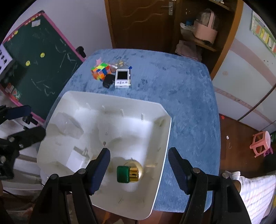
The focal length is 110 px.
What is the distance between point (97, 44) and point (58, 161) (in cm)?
129.4

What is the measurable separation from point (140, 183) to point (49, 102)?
23.67 inches

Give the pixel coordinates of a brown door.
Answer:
(141,24)

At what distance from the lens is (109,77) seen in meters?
0.355

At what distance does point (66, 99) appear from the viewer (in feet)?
0.867

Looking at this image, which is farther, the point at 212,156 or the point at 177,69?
the point at 177,69

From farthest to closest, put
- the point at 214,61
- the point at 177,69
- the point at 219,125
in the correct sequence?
the point at 214,61, the point at 177,69, the point at 219,125

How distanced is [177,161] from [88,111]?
1.041ft

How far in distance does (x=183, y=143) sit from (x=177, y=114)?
0.295 feet

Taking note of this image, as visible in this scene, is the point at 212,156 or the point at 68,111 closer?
the point at 212,156

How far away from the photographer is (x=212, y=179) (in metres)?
0.060

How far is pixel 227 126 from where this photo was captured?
0.975 m

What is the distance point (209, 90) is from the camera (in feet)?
1.144

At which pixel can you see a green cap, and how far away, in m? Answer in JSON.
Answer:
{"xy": [126, 173], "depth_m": 0.192}

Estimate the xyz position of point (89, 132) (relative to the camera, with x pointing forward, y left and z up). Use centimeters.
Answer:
(29.0, 14.8, -3.1)

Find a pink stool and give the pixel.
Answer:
(260, 143)

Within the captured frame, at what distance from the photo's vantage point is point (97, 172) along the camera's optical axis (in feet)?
0.249

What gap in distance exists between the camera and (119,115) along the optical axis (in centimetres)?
30.7

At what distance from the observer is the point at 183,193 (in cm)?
21.2

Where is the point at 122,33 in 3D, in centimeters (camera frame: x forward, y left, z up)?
(104.0, 23.4, 118.0)
